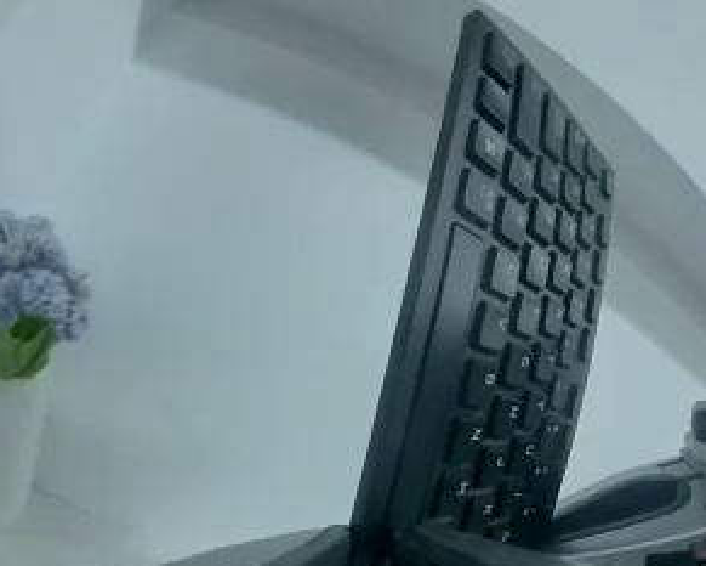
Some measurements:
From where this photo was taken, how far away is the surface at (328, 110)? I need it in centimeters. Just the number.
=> 47
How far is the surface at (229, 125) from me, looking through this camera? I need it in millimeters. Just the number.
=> 448
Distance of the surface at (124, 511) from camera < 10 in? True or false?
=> False
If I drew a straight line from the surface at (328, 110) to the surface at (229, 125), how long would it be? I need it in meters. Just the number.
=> 0.13
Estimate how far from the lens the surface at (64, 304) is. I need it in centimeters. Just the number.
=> 28
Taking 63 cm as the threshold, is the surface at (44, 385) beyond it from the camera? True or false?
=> False
